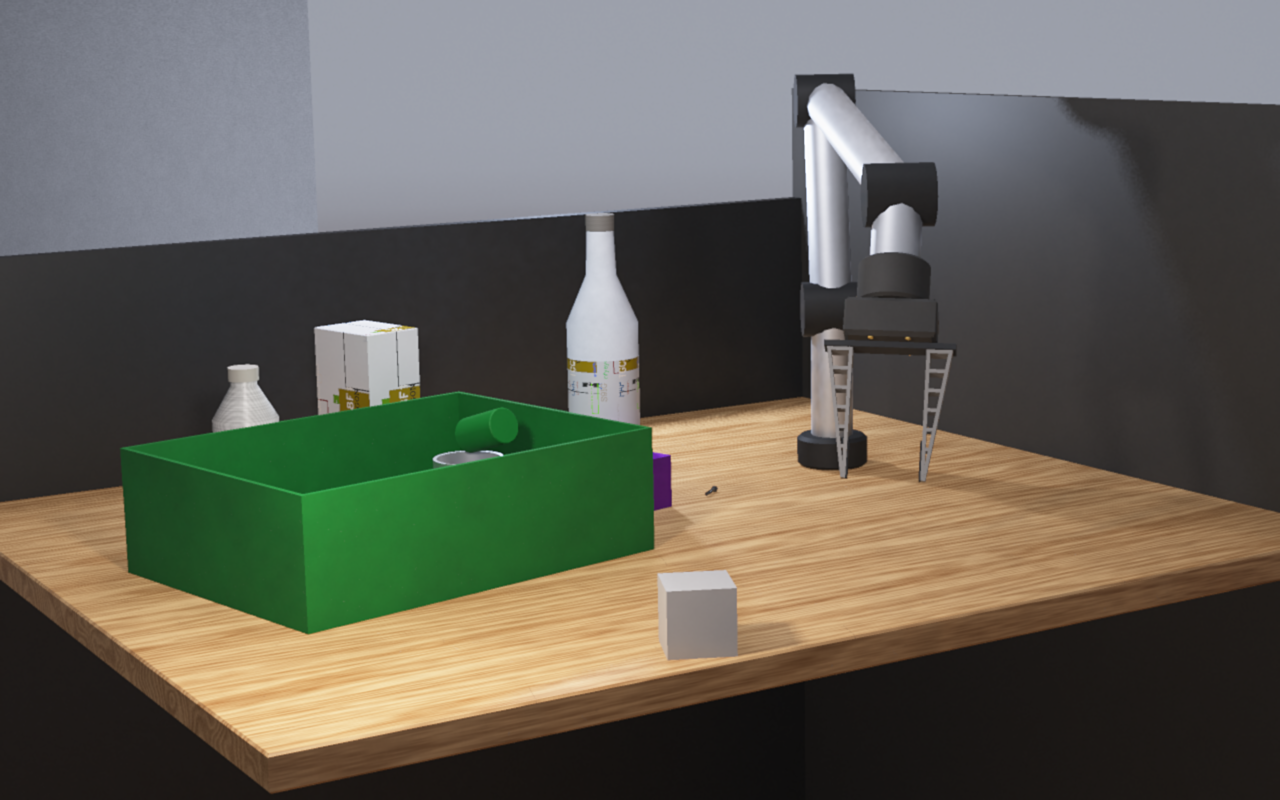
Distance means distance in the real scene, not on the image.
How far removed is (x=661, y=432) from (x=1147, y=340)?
63.1 centimetres

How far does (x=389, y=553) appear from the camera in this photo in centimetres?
188.8

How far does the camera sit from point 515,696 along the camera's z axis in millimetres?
1663

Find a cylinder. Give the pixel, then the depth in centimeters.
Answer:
(486,430), 212.2 centimeters

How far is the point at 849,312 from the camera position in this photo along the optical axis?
6.554ft

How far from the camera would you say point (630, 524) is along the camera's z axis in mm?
2079

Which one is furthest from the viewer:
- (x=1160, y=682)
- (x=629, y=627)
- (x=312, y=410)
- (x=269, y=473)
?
(x=312, y=410)

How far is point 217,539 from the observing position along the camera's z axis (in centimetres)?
192.8

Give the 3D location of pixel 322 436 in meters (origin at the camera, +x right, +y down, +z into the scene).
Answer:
(-0.318, 0.037, 2.185)

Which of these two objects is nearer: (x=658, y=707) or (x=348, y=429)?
(x=658, y=707)

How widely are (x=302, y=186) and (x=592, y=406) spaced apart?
5.28 meters

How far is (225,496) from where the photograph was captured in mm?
1908

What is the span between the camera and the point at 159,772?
2509 mm

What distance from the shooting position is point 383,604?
189.0 cm

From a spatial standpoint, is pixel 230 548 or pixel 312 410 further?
pixel 312 410

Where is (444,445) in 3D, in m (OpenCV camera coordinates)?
(-0.206, 0.048, 2.291)

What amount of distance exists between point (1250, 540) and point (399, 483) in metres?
0.82
